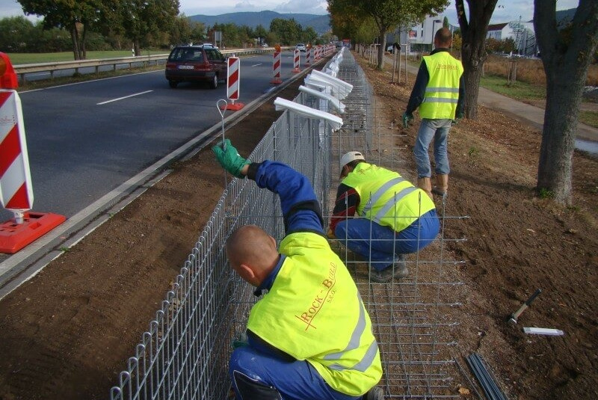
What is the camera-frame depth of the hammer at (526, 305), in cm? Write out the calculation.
Edges: (538, 288), (510, 323)
True size across the view ≈ 35.5 cm
Size in the image = sqrt((538 - 510)^2 + (323 - 288)^2) = 45 px
Focal length ≈ 520 px
Distance = focal length * true size / size in the image = 520 * 35.5 / 45 = 410.2 cm
